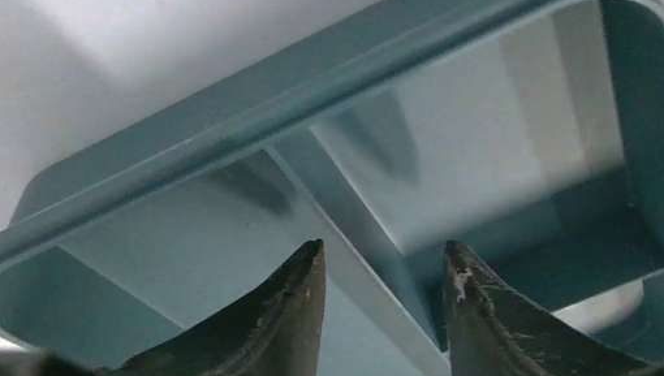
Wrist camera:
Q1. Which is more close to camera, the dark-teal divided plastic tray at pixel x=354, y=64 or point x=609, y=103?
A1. The dark-teal divided plastic tray at pixel x=354, y=64.

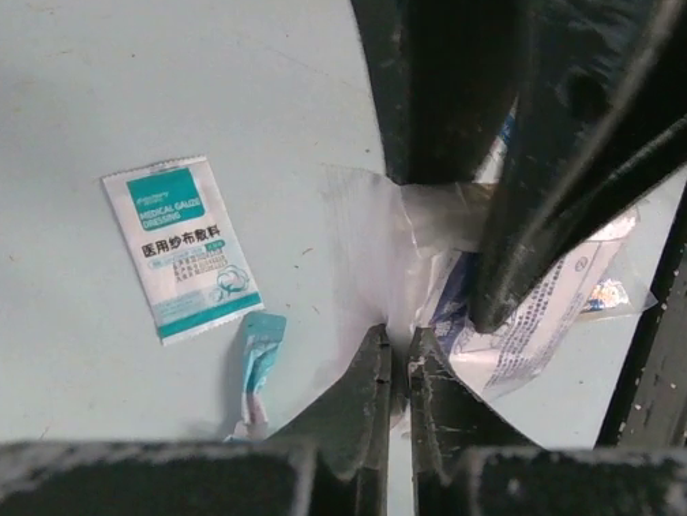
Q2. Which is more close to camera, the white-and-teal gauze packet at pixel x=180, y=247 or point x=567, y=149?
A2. Point x=567, y=149.

